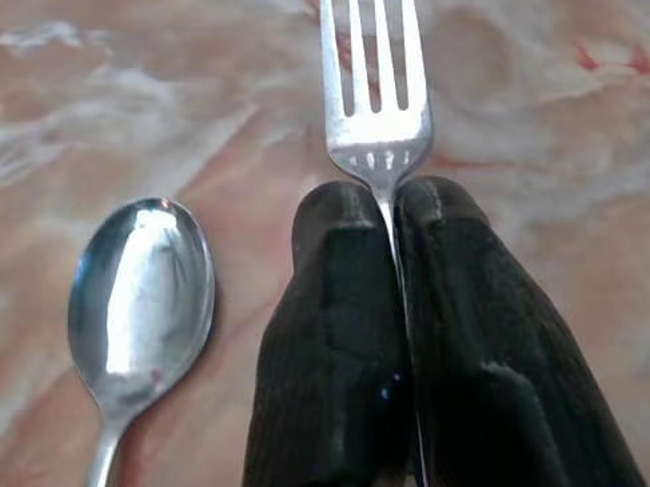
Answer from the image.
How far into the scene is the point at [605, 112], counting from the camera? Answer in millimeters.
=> approximately 217 millimeters
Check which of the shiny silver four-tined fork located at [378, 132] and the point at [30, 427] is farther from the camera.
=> the point at [30, 427]
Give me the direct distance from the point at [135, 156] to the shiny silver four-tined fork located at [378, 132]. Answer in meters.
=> approximately 0.121 meters
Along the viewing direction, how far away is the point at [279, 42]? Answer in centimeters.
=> approximately 24.8 centimeters
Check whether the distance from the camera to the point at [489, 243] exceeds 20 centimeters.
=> no
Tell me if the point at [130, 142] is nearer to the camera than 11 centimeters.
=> no
